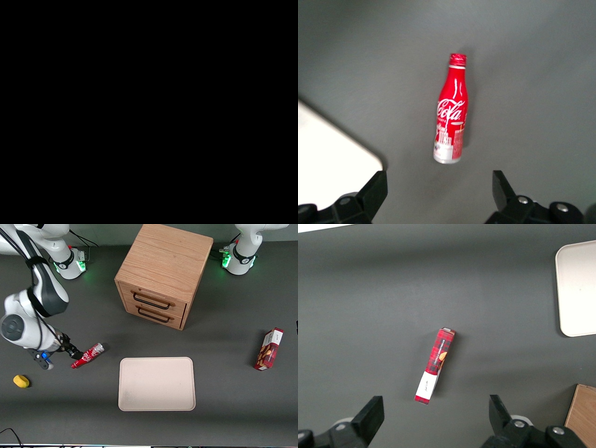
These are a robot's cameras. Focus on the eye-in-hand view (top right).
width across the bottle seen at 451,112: 4.9 centimeters
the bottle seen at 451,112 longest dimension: 17.6 centimeters
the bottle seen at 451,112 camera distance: 27.7 centimeters
